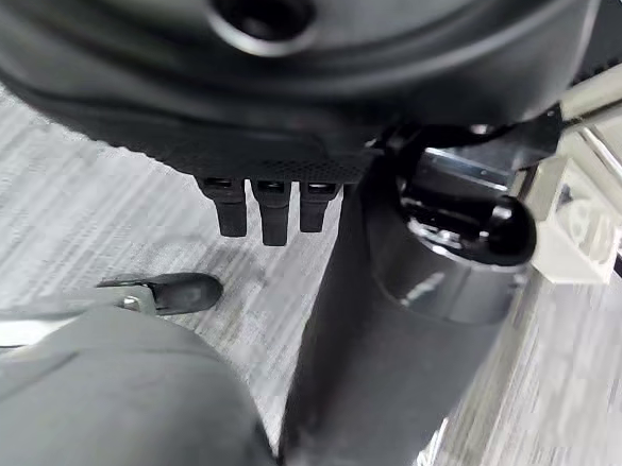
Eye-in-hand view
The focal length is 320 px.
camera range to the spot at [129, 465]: 11.0 cm
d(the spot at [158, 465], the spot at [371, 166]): 12.4 cm
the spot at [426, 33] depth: 4.5 cm
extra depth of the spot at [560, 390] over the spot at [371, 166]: 85.5 cm
